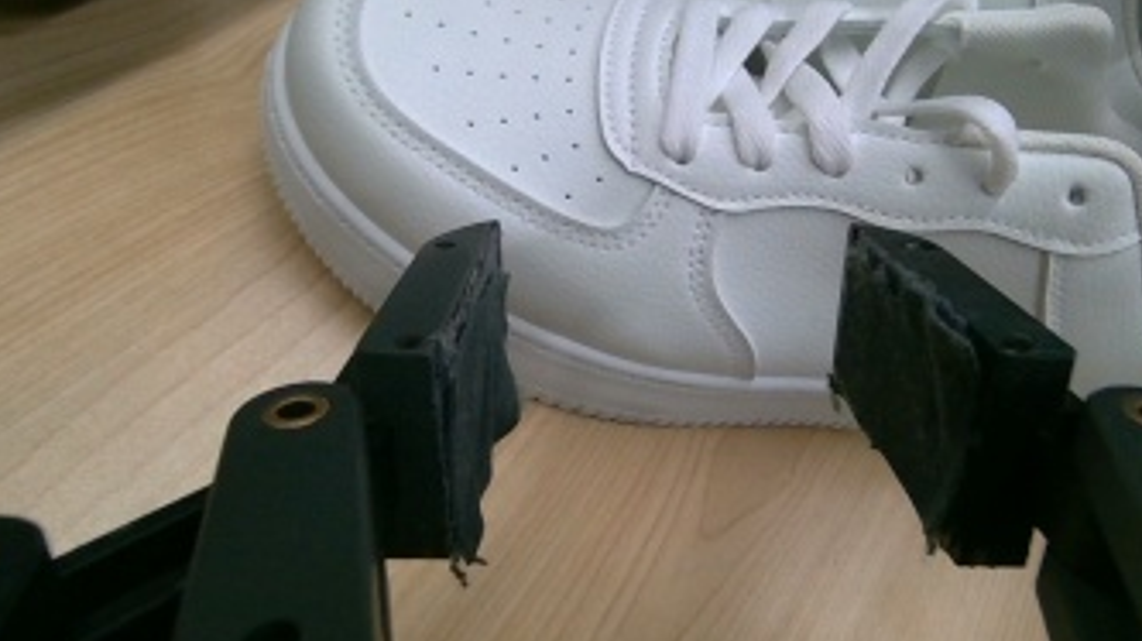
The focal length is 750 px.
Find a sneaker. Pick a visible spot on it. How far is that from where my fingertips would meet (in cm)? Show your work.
Where the fingertips would meet: pixel (667, 283), depth ≈ 11.2 cm
Sneaker: pixel (673, 125), depth ≈ 15.7 cm
Ahead = object depth - fingertip depth = 15.7 - 11.2 = 4.5 cm
Right of the fingertips ≈ 0.6 cm
Down from the fingertips ≈ -3.3 cm
Straight-line distance = √(ahead² + right² + down²) = √(4.5² + 0.6² + (-3.3)²) = 5.6 cm
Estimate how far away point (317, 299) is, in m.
0.186
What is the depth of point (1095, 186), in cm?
15.5
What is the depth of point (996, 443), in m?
0.074
